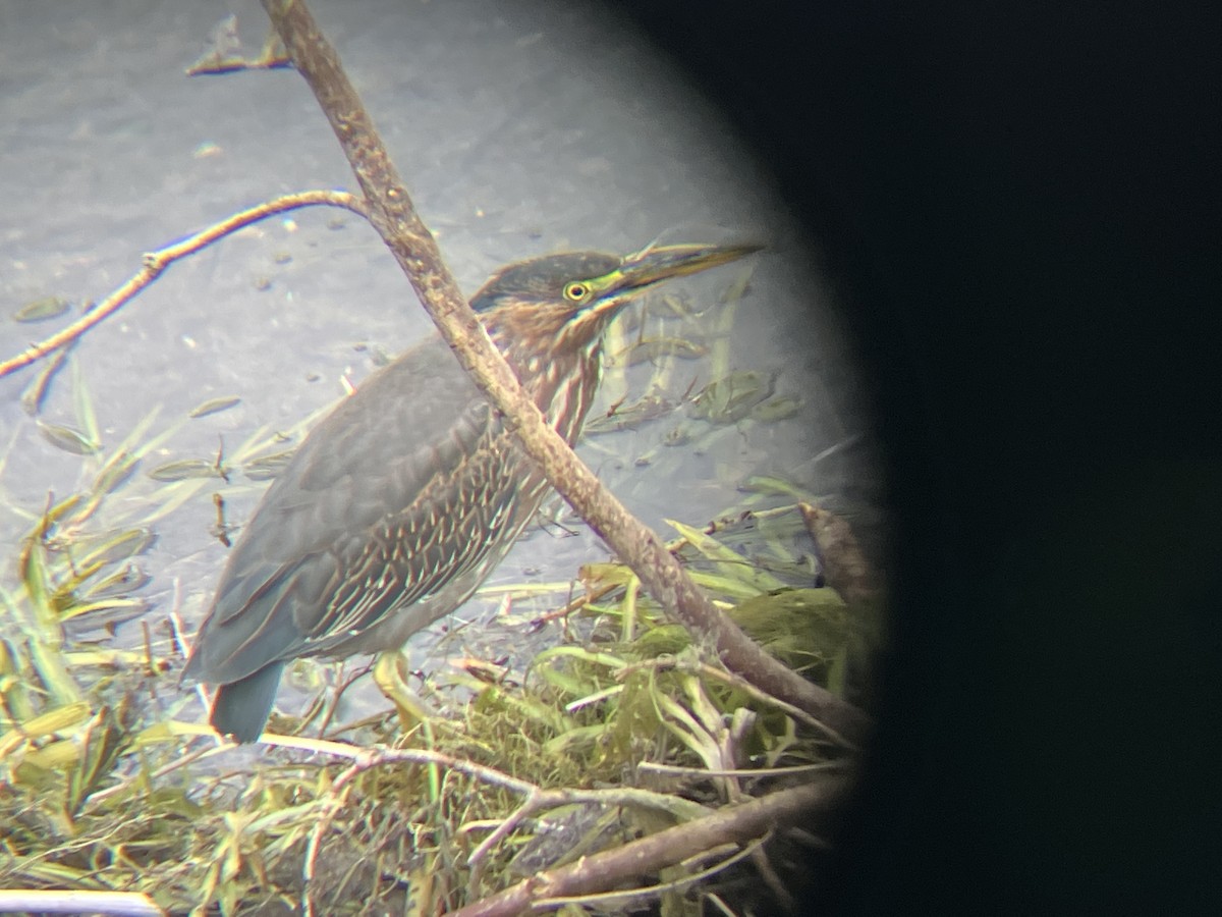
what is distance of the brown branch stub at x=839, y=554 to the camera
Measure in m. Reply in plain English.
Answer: Looking through the camera, the brown branch stub at x=839, y=554 is about 0.692 m away.
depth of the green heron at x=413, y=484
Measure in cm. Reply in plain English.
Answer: The distance between the lens and the green heron at x=413, y=484 is 72.4 cm.
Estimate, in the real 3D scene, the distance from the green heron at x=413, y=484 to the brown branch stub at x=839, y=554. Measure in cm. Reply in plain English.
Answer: The estimated distance from the brown branch stub at x=839, y=554 to the green heron at x=413, y=484 is 19.3 cm.
